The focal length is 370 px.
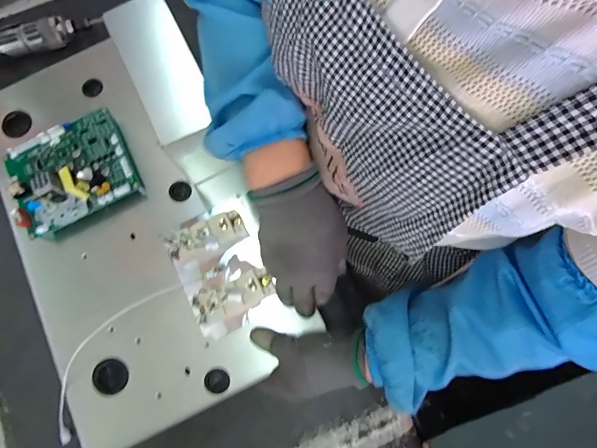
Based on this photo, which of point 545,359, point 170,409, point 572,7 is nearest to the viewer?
point 572,7

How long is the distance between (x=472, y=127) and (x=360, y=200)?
116 mm

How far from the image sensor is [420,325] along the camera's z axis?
34.8 centimetres

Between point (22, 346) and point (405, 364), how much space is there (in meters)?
0.52

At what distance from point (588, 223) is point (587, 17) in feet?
0.34

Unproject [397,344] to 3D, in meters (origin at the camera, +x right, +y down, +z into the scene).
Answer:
(0.092, 0.113, 0.338)

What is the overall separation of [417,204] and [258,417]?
1.176 ft

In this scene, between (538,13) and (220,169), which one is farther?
(220,169)

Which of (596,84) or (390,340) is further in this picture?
(390,340)

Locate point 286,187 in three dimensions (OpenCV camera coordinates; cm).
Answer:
(-1.0, -3.1, 32.1)

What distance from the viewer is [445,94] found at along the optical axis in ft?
0.60

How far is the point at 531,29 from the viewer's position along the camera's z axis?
15.1cm

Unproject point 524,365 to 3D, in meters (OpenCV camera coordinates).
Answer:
(0.194, 0.122, 0.311)

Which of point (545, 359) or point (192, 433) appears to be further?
point (192, 433)

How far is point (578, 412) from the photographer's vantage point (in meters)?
0.45

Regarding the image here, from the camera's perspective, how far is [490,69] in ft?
0.55

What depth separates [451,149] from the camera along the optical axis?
19.3 cm

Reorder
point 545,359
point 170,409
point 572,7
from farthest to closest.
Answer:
point 170,409 → point 545,359 → point 572,7

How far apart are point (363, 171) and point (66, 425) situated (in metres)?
0.49

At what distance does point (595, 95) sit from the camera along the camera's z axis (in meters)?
0.14

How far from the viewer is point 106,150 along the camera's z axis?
0.48 metres

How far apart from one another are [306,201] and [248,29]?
148 mm

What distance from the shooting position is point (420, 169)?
0.692 feet
